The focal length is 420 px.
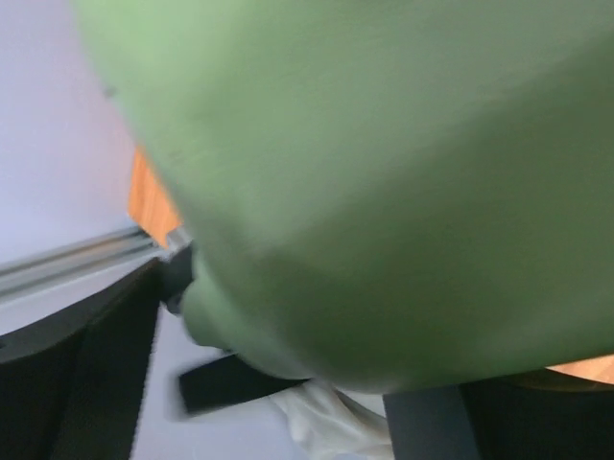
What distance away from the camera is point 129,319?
0.326 feet

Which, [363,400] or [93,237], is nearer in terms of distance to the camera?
[363,400]

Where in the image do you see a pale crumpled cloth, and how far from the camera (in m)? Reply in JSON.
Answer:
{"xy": [332, 417], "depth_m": 0.300}

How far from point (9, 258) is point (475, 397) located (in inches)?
19.53

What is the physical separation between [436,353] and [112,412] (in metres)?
0.06

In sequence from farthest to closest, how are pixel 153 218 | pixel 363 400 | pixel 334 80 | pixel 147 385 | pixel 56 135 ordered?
1. pixel 153 218
2. pixel 56 135
3. pixel 363 400
4. pixel 147 385
5. pixel 334 80

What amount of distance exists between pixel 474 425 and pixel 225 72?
67 millimetres

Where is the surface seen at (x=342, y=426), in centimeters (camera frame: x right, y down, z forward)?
(2.5, 14.2, 29.9)

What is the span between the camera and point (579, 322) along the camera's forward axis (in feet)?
0.22

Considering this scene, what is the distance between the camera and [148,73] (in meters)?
0.07

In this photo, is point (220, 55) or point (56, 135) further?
point (56, 135)

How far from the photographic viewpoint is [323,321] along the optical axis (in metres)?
0.07

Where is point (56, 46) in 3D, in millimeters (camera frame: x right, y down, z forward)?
(-224, -164, 351)

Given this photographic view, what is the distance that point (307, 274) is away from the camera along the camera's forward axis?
0.07 m

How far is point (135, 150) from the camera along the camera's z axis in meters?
0.48

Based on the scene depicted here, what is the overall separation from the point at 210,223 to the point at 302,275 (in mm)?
19

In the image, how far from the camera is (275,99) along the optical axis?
0.201 feet

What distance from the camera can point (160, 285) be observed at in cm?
12.4
